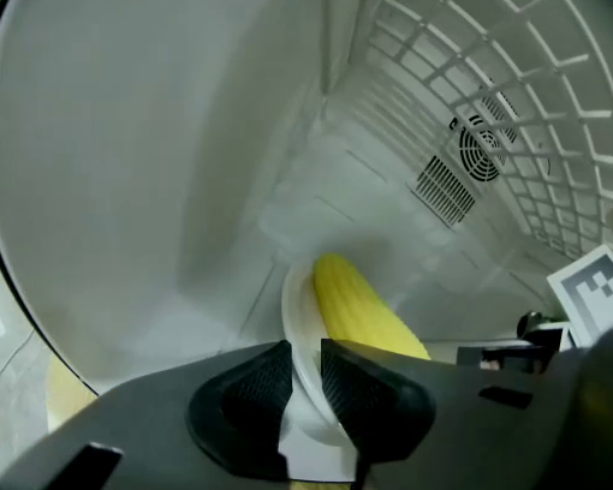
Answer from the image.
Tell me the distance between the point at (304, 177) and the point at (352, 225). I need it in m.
0.079m
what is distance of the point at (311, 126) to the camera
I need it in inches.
6.6in
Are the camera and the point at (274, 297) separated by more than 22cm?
no
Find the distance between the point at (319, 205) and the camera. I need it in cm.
20.8cm
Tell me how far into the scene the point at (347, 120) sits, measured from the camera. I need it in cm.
17.0cm
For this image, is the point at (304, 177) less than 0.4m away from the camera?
yes
